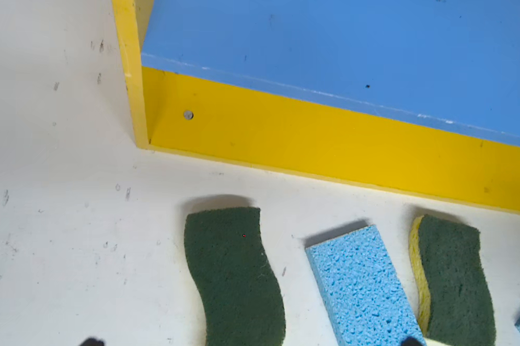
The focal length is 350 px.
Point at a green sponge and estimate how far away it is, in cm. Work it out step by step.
Position in the image: (227, 259)
Opposite edges: (197, 288), (275, 276)
Span in pixels = √((275 − 197)² + (288 − 276)²) = 79 px
Real span ≈ 6.6 cm
Distance = focal length × real span / span in pixels = 350 × 6.6 / 79 = 29.2 cm
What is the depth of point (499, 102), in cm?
26.3
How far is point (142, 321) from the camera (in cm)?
29.0
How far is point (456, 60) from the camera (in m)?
0.269
